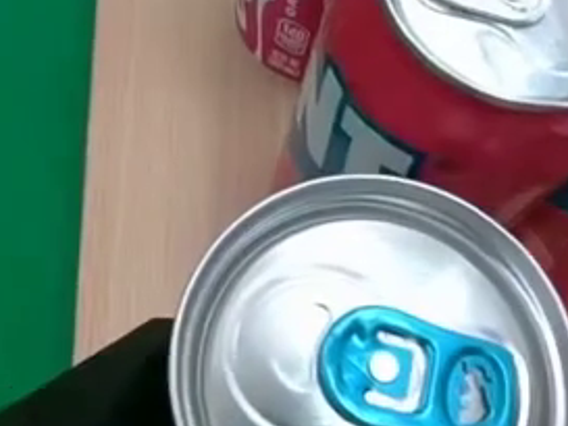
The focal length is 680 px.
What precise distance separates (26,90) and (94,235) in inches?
4.03

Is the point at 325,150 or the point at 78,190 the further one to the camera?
the point at 78,190

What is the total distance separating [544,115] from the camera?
0.122 meters

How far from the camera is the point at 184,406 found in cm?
8.2

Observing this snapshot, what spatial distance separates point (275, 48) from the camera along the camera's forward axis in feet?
0.802

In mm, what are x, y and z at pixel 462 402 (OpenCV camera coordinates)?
(23, 24, 85)

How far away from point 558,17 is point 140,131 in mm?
153

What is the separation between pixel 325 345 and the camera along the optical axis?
0.085 m

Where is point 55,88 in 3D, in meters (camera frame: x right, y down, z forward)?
(-0.098, -0.054, 0.293)

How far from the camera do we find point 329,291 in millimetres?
90

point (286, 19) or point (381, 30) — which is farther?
point (286, 19)

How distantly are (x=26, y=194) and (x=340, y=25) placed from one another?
0.180 metres

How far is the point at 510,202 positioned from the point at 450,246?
0.052m

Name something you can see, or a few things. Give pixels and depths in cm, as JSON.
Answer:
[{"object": "blue-tabbed can", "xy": [373, 385], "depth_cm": 8.4}]

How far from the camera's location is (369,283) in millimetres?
91

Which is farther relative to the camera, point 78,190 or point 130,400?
point 78,190

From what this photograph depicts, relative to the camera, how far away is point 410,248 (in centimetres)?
9.4

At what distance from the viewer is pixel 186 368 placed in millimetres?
84
